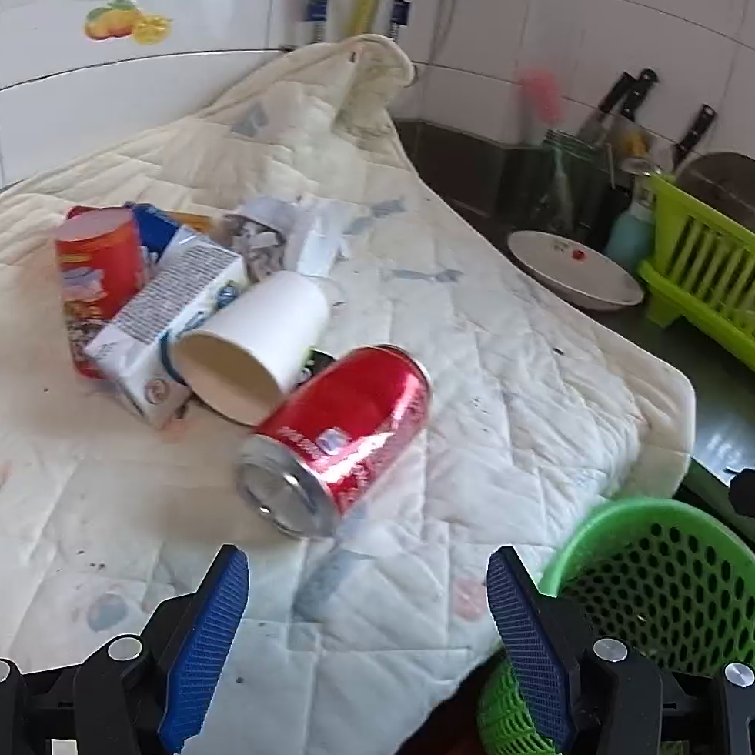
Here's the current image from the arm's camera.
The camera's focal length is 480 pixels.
Query: If one sentence says the paper cup is not left of centre and another says the paper cup is not right of centre, which sentence is correct, the first or the second?
Result: The second
Query: If the robot was trying to centre the white bowl near (562, 265), did its aim overshoot to the right?
Result: No
Query: Measuring sideways from the white bowl near (562, 265), which edge of the frame, left or right, could a ruler reach only in the longest distance?
Result: Left
Query: To put the lime dish rack near (703, 265) dead centre, is aiming the camera a bit more to the left the correct fix?
Result: No
